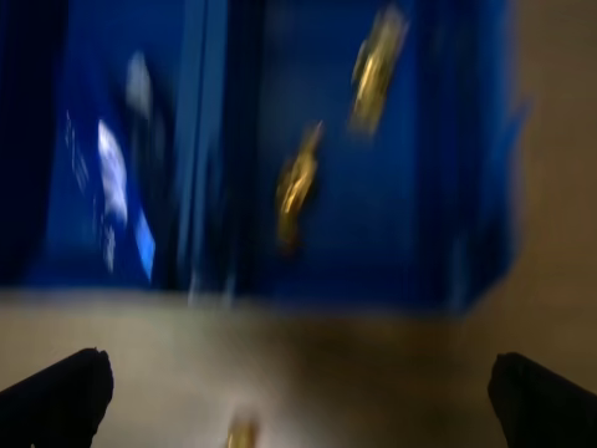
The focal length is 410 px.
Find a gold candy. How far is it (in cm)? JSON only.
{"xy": [379, 49], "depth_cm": 21.6}
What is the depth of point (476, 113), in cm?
13.9
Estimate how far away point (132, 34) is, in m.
0.21
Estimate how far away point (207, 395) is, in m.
0.19
